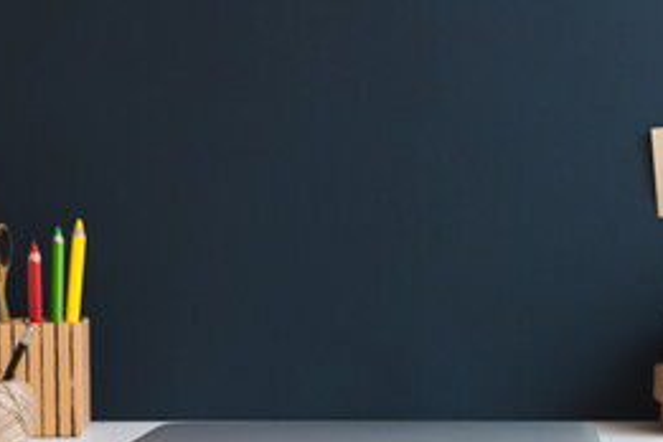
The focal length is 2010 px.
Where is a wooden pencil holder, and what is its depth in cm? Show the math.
Position in the image: (49, 372)
Edge pixels: (16, 321), (82, 430)
Size in pixels = √((82 - 16)² + (430 - 321)²) = 127 px
Actual size ≈ 9.4 cm
Depth = focal length · actual size / size in pixels = 2010 · 9.4 / 127 = 148.8 cm
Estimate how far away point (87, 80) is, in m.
1.568
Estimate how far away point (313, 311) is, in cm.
158.0
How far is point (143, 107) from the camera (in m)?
1.568
